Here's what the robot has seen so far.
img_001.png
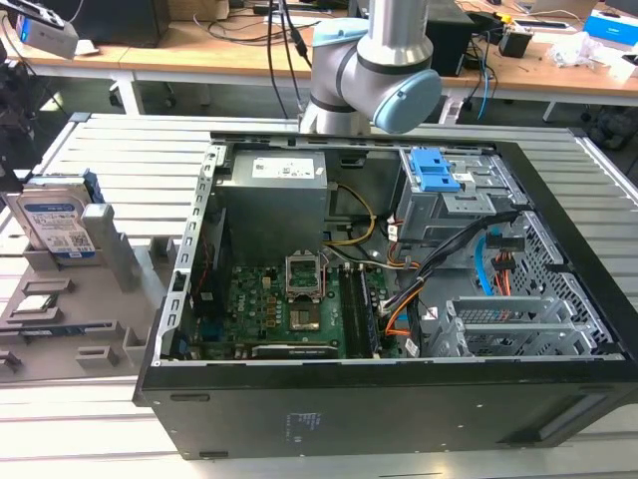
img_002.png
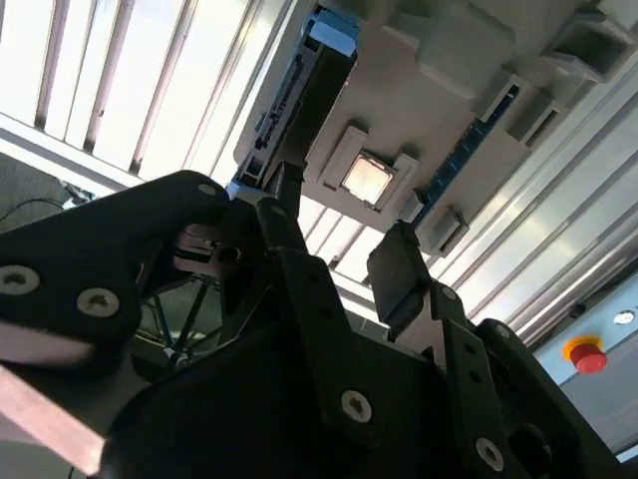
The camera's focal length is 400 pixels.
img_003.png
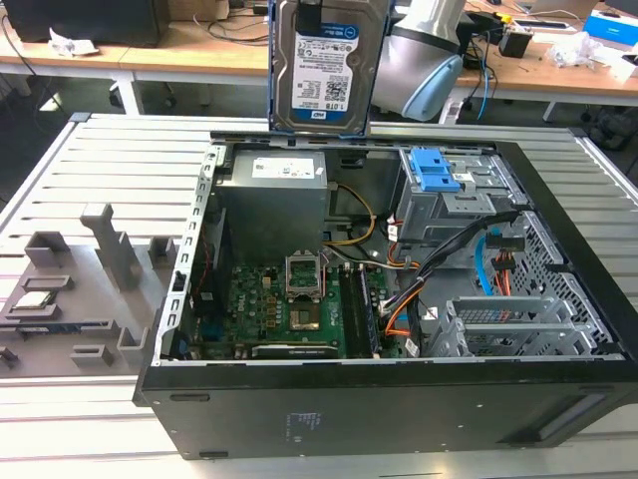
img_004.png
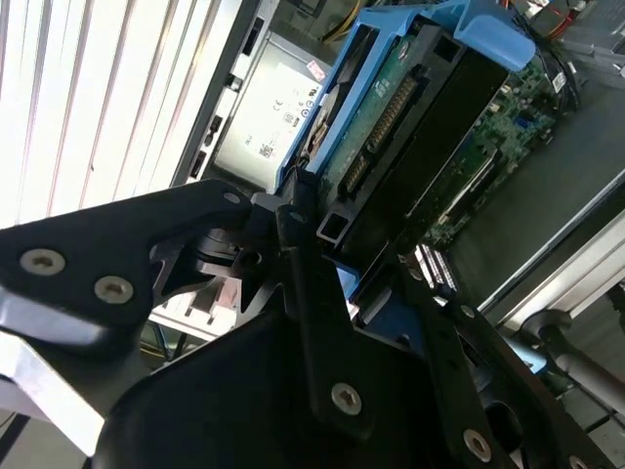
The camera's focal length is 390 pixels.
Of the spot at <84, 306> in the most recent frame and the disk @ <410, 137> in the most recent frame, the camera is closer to the spot at <84, 306> in the most recent frame.
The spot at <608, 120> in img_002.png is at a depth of 30.9 cm.
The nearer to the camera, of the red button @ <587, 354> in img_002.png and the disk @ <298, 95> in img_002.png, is the disk.
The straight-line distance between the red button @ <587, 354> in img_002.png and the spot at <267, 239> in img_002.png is 40.1 cm.
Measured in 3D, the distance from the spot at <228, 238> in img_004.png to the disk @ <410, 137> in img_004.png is 6.0 cm.
